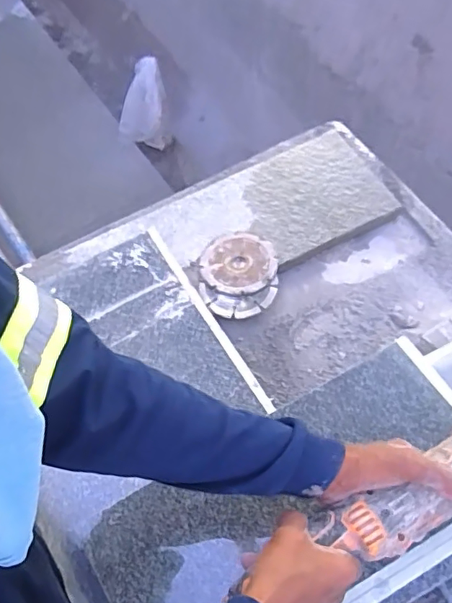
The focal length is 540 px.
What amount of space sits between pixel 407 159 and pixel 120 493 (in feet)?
4.117

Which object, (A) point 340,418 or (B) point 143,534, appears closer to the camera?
(B) point 143,534

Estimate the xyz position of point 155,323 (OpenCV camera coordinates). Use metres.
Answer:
(-0.092, 0.039, 0.705)

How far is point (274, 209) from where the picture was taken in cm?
83.1

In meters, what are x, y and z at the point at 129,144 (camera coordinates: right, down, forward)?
(-0.351, -0.511, 2.153)

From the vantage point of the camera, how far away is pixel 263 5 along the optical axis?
1882 mm

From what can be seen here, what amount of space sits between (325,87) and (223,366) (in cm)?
132.6

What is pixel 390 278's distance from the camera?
2.501 ft

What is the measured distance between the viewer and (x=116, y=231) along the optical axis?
0.828 meters

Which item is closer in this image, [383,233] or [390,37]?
[383,233]

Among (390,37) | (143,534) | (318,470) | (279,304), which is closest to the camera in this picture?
(318,470)

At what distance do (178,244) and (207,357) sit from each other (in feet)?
0.656

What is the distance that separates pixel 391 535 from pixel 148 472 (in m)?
0.220

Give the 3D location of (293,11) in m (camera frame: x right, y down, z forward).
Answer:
(0.182, -0.740, 1.748)

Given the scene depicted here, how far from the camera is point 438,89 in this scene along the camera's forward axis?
140.3 centimetres

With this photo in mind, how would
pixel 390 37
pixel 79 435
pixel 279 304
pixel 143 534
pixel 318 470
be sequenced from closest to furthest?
1. pixel 79 435
2. pixel 318 470
3. pixel 143 534
4. pixel 279 304
5. pixel 390 37

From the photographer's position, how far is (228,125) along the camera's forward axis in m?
2.368

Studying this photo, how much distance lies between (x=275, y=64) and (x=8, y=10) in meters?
1.286

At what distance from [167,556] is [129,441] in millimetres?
192

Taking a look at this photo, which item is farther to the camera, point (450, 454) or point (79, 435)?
point (450, 454)

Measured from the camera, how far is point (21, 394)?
285mm

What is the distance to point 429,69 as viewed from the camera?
4.642ft

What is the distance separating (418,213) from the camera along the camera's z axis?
823mm
